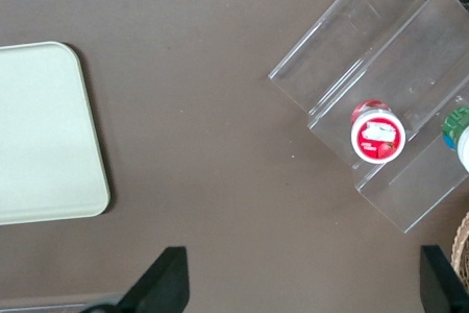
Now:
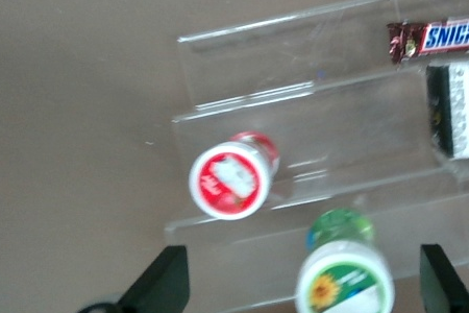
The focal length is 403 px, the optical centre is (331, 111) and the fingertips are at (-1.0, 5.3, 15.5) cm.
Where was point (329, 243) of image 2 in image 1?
[464, 131]
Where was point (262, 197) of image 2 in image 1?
[403, 133]
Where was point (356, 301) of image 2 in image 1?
out of view
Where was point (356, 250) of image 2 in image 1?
out of view
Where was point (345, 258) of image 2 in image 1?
out of view
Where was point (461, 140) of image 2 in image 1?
out of view
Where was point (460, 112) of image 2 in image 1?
out of view
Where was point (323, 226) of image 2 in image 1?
[451, 126]
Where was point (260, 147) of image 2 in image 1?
[377, 107]
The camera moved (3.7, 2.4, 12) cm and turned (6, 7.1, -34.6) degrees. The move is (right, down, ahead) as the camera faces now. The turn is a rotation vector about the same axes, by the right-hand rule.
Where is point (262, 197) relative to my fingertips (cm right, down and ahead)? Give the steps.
In image 1: (403, 133)
Lens distortion: small
Without the rotation = (403, 133) rotated by (-6, -7.1, 34.6) degrees = (318, 195)
Disparity in x = 318 - 262 = 56 px
Pixels from centre = 318 - 331 = -13 px
Depth = (focal length * move right - pixels from centre * move ahead) / disparity = (403 * 3.7 - (-13) * 12) / 56 = (1491.1 - (-156)) / 56 = 1647.1 / 56 = 29.4 cm
Right of the camera = (x - centre x) * depth / focal length = (262 - 331) * 29.4 / 403 = -5.0 cm
Down from the camera = (y - centre y) * depth / focal length = (197 - 111) * 29.4 / 403 = 6.3 cm
Offset = (right, down, depth) - fingertips = (-5.0, 6.3, 29.4) - (-1.0, 5.3, 15.5) = (-4.0, 1.0, 13.9) cm
Between the fingers? no
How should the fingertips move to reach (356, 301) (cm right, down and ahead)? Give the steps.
In image 1: out of view, so can't triangulate
Depth: about 22.9 cm
Right of the camera = (x - centre x) * depth / focal length = (356 - 331) * 22.9 / 403 = 1.4 cm
Down from the camera = (y - centre y) * depth / focal length = (301 - 111) * 22.9 / 403 = 10.8 cm
Offset = (right, down, depth) - fingertips = (1.4, 10.8, 22.9) - (-1.0, 5.3, 15.5) = (2.4, 5.5, 7.4) cm
Between the fingers? no
